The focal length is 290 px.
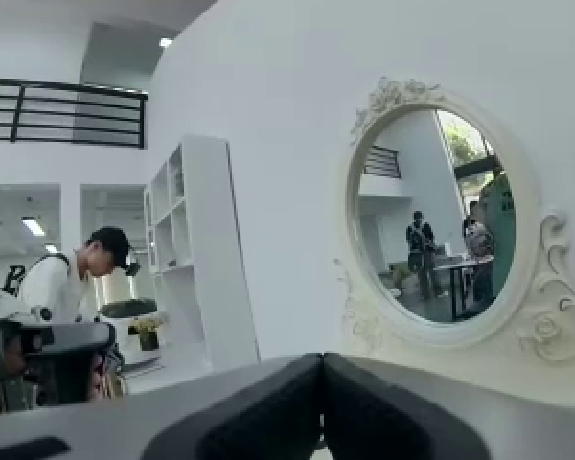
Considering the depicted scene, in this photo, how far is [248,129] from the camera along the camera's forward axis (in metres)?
1.327

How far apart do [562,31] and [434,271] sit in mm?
630

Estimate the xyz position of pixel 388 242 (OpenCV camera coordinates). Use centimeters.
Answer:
(28.1, 3.6, 77.8)

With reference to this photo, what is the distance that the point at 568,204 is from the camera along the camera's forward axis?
39.8cm

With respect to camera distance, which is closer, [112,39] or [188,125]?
[188,125]

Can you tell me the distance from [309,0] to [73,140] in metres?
3.366

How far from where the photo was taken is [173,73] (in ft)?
7.959

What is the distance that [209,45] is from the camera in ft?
5.733

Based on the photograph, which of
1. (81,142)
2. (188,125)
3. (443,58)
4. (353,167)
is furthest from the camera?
(81,142)

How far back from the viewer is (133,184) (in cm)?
305.2

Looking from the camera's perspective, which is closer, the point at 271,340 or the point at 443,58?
the point at 443,58

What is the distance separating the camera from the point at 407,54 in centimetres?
65.0

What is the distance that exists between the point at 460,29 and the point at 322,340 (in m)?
1.032

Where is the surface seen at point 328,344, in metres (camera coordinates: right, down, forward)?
(0.138, 0.401, 0.970)

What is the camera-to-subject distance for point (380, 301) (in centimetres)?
77.3

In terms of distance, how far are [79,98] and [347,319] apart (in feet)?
13.871

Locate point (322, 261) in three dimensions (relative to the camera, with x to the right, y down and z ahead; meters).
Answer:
(0.118, 0.108, 0.966)

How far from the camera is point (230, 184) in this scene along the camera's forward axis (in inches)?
58.86

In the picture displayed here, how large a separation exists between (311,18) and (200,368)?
1.606 meters

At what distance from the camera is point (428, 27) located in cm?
59.2

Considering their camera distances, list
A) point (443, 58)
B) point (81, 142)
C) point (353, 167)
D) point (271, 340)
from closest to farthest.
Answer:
point (443, 58), point (353, 167), point (271, 340), point (81, 142)

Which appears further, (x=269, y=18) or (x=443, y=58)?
(x=269, y=18)

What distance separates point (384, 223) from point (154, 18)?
177.37 inches
